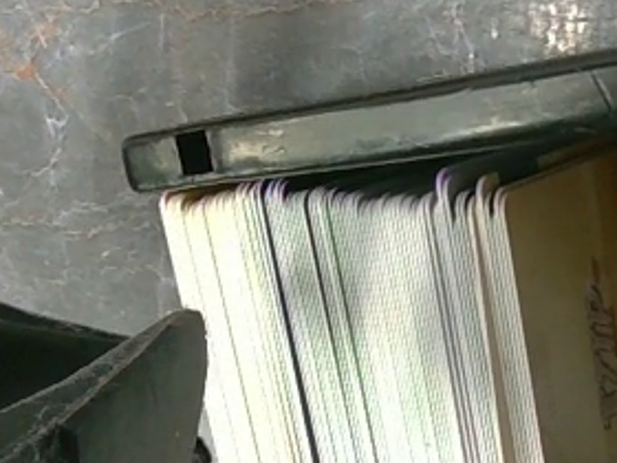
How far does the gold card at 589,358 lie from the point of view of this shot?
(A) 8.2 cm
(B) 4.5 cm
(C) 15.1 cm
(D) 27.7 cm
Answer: (C) 15.1 cm
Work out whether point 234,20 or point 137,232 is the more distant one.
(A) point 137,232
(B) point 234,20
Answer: (A) point 137,232
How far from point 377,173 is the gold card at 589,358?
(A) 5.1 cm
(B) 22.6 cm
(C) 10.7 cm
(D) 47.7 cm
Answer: (A) 5.1 cm
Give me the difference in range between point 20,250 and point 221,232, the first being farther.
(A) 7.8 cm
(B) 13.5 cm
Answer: (B) 13.5 cm
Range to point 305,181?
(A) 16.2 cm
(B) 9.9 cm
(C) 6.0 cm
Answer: (A) 16.2 cm
